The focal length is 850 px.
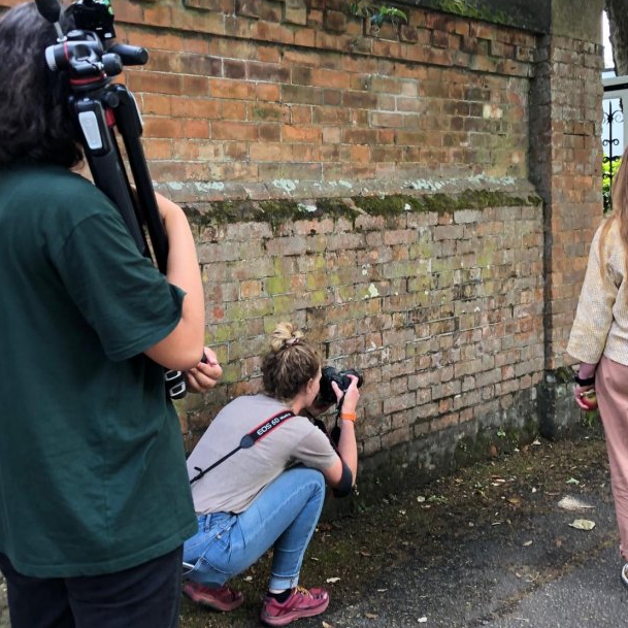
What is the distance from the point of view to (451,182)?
4.76 metres

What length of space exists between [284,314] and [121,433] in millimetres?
2289

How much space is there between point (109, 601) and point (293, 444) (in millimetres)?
1483

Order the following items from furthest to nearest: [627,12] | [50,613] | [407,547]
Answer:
[627,12], [407,547], [50,613]

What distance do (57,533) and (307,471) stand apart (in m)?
1.66

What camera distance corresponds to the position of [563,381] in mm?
5402

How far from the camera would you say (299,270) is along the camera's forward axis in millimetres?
3895

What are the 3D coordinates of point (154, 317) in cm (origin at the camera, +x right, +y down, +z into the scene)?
(-29, 1, 154)

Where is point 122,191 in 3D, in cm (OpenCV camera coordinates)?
(-36, -23, 159)

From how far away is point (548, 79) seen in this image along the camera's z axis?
5.17 meters

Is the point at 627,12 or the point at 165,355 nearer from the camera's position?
the point at 165,355

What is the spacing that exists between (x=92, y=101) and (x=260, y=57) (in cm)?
236

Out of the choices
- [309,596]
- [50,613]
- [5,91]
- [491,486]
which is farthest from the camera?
[491,486]

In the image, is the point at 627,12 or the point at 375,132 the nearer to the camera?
the point at 375,132

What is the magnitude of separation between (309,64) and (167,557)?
2817 mm

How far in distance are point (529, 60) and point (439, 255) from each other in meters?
1.52

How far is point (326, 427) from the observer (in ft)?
13.4

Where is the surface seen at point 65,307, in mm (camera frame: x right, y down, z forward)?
(-453, -12, 1545)

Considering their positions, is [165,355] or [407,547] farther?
[407,547]

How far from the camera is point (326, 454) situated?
3156 mm

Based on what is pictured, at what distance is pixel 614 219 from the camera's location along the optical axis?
3395 millimetres

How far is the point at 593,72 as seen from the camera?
5472 mm

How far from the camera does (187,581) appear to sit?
3209mm
